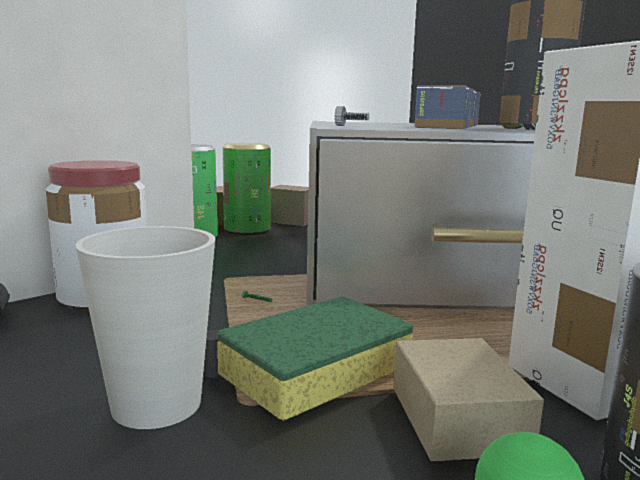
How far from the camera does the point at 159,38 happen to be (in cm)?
52.1

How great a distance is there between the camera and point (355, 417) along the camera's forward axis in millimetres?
306

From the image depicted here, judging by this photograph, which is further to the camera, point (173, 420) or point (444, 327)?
point (444, 327)

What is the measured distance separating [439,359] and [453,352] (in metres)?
0.01

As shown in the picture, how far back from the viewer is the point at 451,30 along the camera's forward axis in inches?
204.12

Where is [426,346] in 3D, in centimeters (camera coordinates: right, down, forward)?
(6.3, 6.3, 31.8)

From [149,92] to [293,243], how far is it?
0.867 feet

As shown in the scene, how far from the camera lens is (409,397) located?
0.978ft

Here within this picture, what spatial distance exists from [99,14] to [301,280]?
30.7 cm

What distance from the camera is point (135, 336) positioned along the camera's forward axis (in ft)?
0.89

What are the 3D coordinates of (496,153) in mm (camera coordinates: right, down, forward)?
(141, -69, 427)

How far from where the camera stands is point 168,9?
52.2 centimetres

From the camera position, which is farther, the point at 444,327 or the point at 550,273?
the point at 444,327

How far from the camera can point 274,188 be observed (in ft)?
2.64

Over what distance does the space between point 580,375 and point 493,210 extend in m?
0.16

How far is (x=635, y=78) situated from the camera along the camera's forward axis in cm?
26.6

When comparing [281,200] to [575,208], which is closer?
[575,208]
